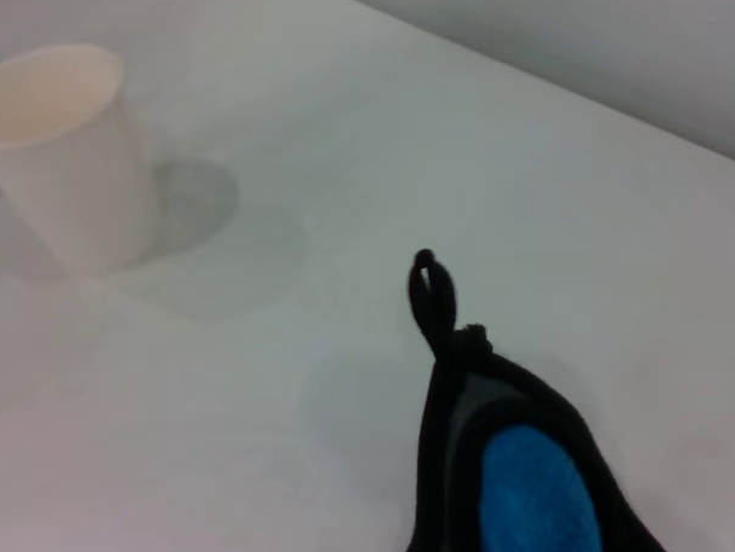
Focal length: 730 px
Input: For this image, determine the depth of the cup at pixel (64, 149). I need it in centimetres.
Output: 31.0 cm
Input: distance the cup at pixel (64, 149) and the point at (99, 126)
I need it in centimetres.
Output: 1.9 cm
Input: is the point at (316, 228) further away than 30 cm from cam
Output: yes
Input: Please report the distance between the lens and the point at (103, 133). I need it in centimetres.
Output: 32.5 cm
